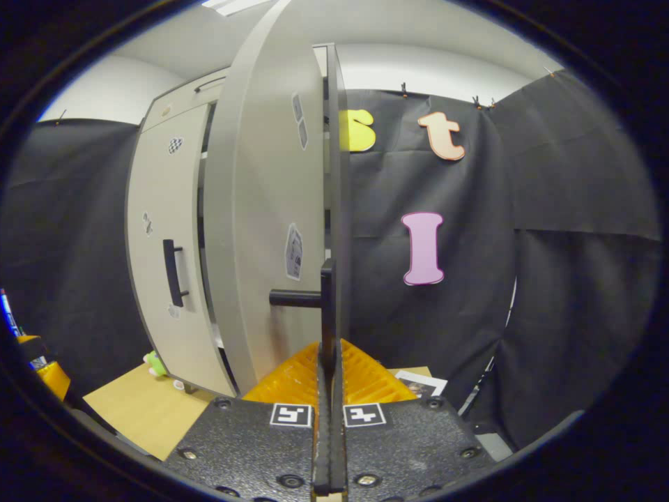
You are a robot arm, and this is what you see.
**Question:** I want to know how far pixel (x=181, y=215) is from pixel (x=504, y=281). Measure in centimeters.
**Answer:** approx. 119.1 cm

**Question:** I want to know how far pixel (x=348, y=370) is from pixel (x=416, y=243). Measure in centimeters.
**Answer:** approx. 80.7 cm

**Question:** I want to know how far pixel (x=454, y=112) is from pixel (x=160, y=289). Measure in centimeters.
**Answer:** approx. 134.0 cm

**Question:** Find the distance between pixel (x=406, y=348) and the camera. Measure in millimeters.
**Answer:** approx. 900 mm

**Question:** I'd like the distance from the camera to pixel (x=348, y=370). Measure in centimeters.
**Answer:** approx. 9.8 cm

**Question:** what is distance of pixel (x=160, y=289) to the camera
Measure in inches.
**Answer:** approx. 15.3 in

